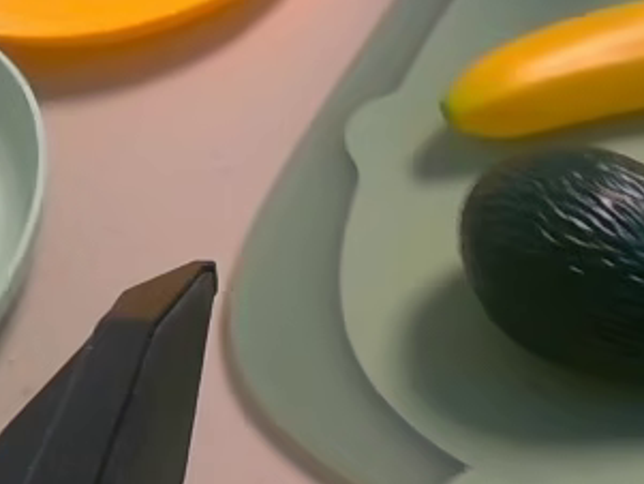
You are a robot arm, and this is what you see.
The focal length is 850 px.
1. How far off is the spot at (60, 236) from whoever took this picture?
Approx. 29.2 cm
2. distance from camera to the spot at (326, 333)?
Approx. 25.4 cm
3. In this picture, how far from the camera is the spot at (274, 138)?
Approx. 30.1 cm
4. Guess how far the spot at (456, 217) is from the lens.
Approx. 26.8 cm
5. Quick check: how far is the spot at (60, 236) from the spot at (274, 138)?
Approx. 8.0 cm
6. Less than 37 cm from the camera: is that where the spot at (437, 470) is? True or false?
True
